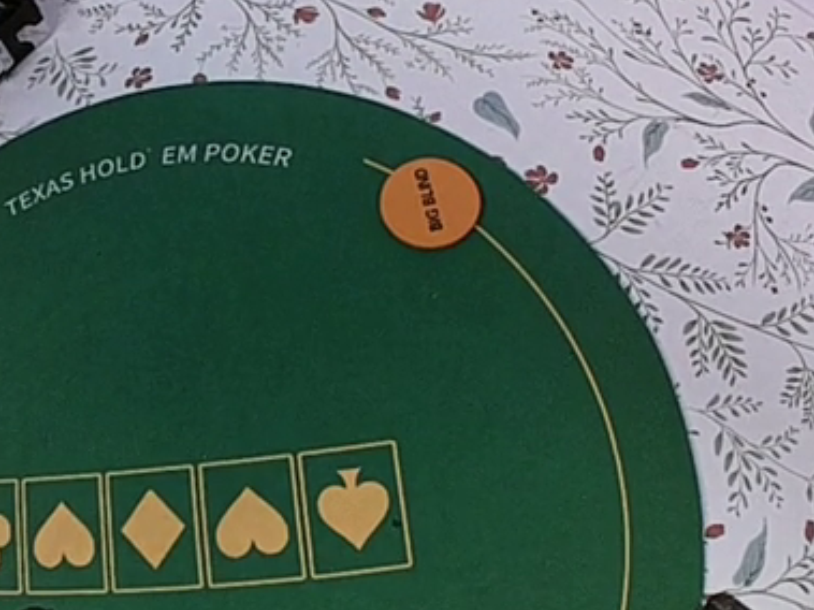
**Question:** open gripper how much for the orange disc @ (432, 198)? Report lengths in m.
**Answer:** Approx. 0.048 metres

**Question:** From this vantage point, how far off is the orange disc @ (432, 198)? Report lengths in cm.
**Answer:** Approx. 35.4 centimetres

